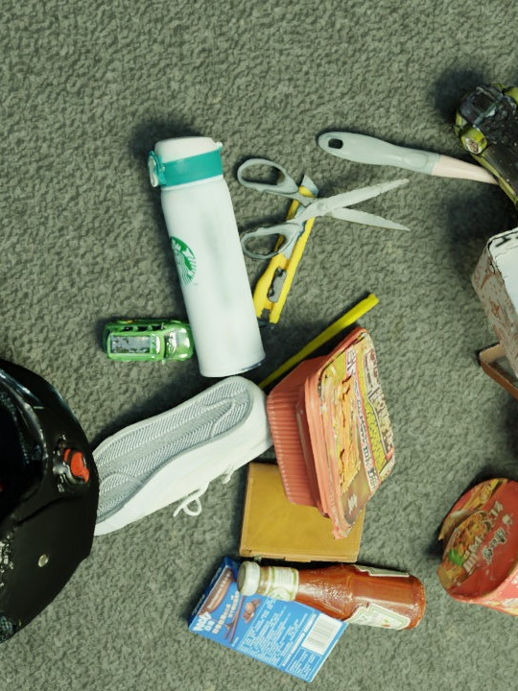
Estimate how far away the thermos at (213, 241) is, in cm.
83.6
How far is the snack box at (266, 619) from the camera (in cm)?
96.4
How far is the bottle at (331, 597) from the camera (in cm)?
94.1
